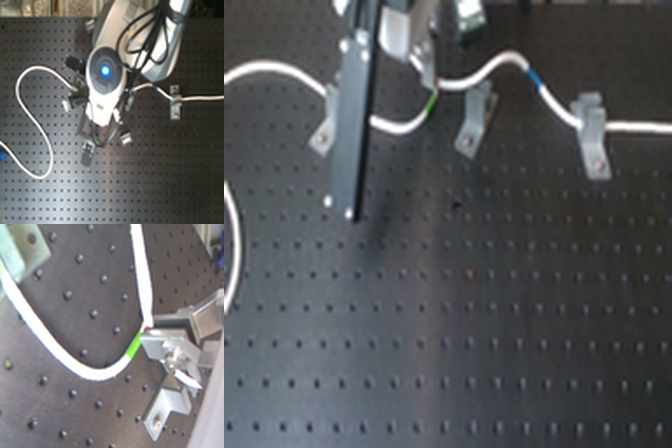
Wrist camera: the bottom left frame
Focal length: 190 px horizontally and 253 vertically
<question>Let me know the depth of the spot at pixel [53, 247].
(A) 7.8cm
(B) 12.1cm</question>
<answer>(B)</answer>
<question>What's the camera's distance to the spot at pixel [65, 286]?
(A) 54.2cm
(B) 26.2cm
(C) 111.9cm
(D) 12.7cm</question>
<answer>(D)</answer>
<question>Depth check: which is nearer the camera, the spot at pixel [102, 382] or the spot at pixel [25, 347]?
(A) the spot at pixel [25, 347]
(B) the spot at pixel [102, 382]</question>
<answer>(A)</answer>
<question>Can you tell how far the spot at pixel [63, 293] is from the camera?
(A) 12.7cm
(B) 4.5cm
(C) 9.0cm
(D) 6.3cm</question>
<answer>(A)</answer>
